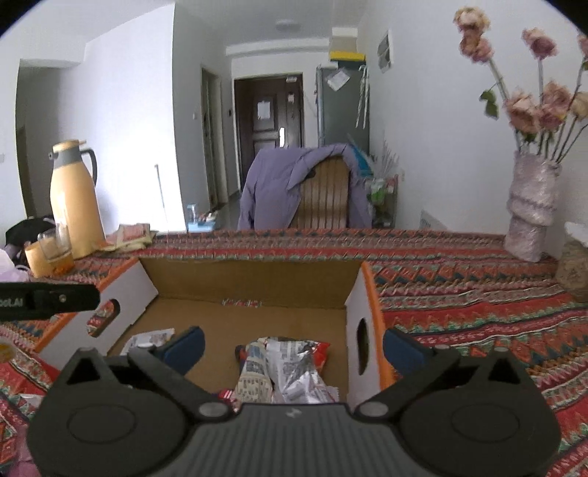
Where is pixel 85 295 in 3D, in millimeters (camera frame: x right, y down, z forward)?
(-144, 21, 146)

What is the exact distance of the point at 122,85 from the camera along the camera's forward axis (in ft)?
6.645

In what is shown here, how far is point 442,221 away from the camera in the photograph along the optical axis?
46.77 inches

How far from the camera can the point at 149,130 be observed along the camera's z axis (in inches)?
90.20

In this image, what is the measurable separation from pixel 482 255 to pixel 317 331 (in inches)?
16.75

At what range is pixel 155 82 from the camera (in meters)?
2.056

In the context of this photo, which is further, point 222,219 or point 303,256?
point 222,219

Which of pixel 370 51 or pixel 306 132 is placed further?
pixel 306 132

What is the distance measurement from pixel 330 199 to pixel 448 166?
594mm

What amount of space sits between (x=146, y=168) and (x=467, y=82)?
9.389 feet

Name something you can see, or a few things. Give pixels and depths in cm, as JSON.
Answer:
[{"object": "white packet", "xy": [150, 337], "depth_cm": 29.2}]

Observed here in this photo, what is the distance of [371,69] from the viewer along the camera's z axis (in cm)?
216.8

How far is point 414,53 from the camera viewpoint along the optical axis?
3.745ft

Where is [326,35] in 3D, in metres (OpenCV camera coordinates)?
(0.486, -3.503, 3.042)

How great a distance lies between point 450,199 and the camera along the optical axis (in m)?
1.095

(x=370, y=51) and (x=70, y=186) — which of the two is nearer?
(x=70, y=186)

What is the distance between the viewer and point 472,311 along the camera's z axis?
32.6 cm

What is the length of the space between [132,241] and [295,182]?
2.402 ft
